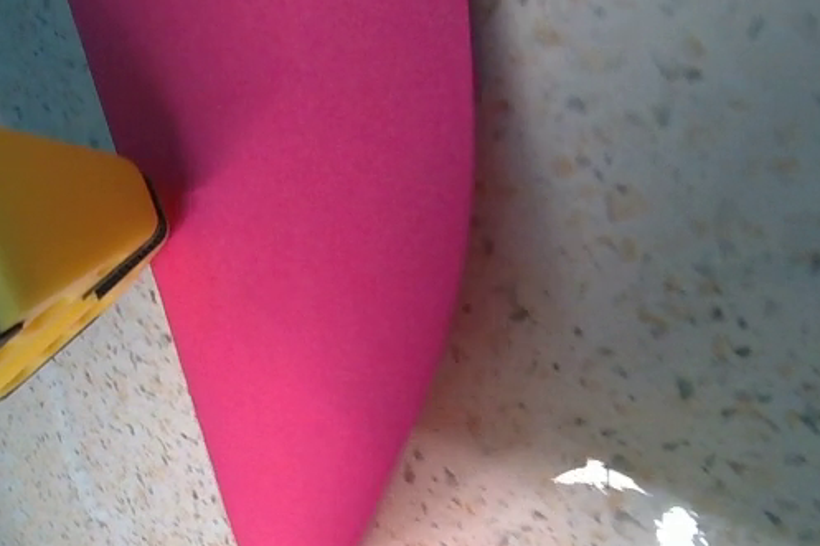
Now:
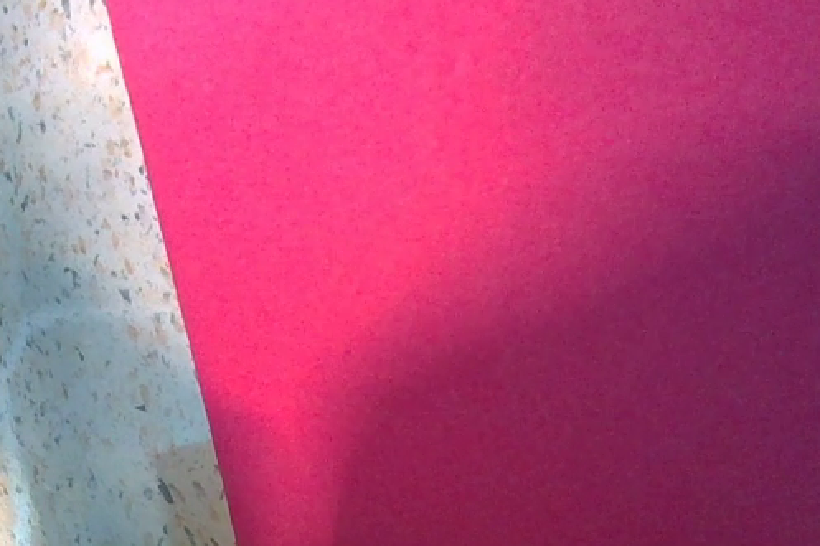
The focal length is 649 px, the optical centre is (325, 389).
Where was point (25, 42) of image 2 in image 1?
out of view
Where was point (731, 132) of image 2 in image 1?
out of view
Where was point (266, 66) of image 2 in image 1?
out of view
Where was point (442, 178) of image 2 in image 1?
out of view
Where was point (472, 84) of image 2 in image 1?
out of view
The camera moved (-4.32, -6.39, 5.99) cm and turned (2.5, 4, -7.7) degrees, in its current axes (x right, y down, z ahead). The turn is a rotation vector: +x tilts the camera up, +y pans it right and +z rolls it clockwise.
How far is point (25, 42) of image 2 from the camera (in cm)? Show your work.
Same point in image 1: out of view, so can't triangulate
Depth by eye: about 11.9 cm
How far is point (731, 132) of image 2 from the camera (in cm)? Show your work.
Same point in image 1: out of view, so can't triangulate
Depth by eye: about 5.0 cm
